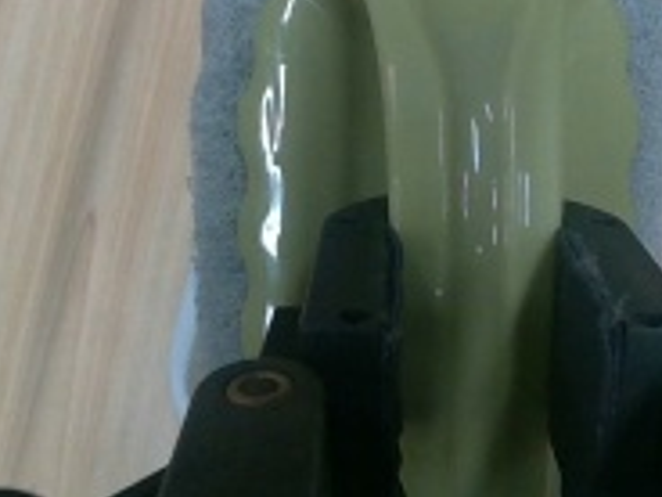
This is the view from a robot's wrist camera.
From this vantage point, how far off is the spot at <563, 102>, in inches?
About 4.2 inches
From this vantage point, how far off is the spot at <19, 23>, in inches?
About 10.6 inches
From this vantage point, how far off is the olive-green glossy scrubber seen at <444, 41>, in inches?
About 3.8 inches
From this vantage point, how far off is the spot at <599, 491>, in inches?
About 3.1 inches
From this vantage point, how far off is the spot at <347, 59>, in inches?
About 4.3 inches
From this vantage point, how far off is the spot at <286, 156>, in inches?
About 4.6 inches
